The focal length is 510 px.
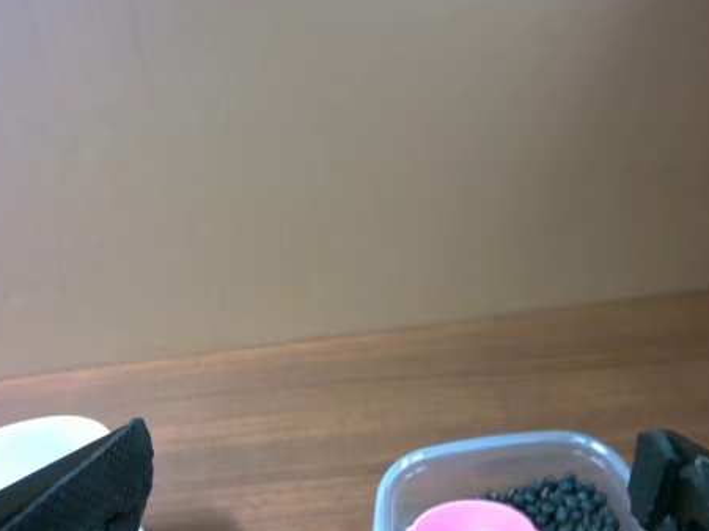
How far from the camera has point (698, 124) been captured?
53.5 cm

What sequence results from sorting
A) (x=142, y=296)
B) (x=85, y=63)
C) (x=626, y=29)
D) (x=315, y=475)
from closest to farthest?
(x=315, y=475) → (x=626, y=29) → (x=85, y=63) → (x=142, y=296)

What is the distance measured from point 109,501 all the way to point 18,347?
71.0cm

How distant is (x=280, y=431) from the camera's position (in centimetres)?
50.5

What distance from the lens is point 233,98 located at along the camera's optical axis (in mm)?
549

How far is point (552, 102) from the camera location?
0.534 metres

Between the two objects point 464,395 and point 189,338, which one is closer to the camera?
point 464,395

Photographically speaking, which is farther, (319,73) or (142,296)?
(142,296)

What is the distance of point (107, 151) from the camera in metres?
0.577

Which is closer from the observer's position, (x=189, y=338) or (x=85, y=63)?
(x=85, y=63)

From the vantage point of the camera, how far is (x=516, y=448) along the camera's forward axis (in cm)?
33.8

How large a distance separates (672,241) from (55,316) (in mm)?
764

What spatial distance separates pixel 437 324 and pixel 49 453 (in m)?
0.417

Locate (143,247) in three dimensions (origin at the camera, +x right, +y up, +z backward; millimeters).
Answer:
(-244, 21, -619)

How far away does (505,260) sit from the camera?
23.89 inches

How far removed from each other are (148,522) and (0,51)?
0.478m

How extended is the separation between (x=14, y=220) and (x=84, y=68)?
0.198 meters

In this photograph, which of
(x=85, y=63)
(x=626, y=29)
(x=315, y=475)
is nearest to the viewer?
(x=315, y=475)

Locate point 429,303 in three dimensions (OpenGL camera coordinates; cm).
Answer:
(9.6, -4.8, -63.4)

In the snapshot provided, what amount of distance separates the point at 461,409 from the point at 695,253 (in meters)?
0.371

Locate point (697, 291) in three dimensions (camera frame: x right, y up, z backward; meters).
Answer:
(0.436, -0.033, -0.608)

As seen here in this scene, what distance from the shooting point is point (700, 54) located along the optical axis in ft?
1.666

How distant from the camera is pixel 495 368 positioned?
0.536 m
